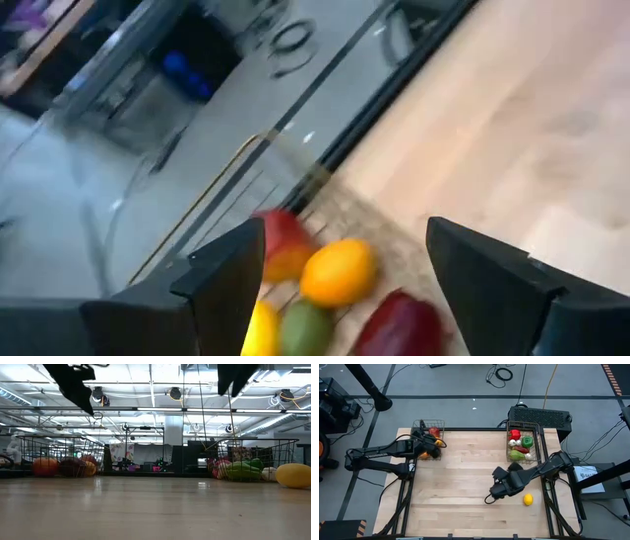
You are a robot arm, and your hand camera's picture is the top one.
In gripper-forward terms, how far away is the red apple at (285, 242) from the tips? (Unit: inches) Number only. 6.7
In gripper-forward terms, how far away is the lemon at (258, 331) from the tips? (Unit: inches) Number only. 5.5
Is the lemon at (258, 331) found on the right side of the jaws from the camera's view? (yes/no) No
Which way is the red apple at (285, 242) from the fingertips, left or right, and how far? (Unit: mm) 41 to the left
